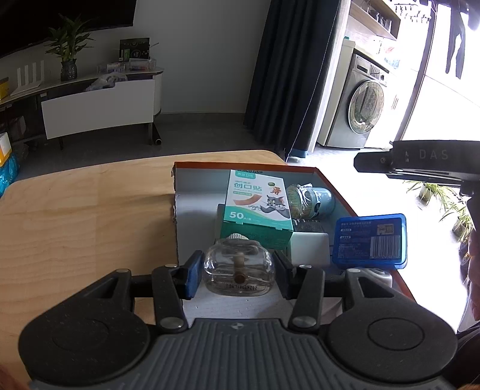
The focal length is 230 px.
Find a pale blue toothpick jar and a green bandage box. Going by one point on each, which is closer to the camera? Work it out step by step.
Pale blue toothpick jar: pixel (312, 199), depth ~ 28.8 cm
Green bandage box: pixel (258, 207), depth ~ 23.1 cm
Compare the depths: 23.1 < 28.8
Closer to the camera: green bandage box
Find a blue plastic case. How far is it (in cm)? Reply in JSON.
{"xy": [370, 240], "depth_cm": 21.2}
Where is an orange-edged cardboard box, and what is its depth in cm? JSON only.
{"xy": [196, 215], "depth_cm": 29.1}
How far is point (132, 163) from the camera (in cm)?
36.7
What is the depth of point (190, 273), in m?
0.105
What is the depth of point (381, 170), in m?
0.146
